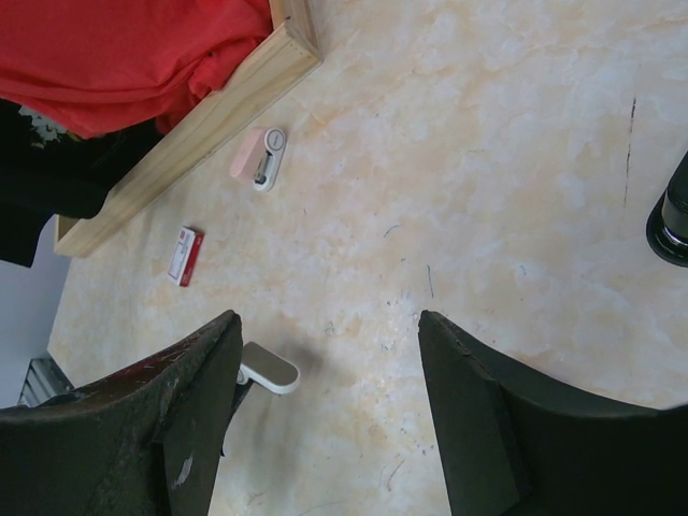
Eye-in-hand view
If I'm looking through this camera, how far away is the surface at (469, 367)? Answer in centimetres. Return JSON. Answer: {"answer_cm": 9.4}
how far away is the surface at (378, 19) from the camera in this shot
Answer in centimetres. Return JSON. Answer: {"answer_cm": 38.9}
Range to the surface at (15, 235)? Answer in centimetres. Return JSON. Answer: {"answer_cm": 49.3}
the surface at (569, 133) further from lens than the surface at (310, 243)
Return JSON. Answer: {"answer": false}
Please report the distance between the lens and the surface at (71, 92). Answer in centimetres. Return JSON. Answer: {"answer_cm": 38.8}
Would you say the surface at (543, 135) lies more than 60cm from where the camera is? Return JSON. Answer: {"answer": false}
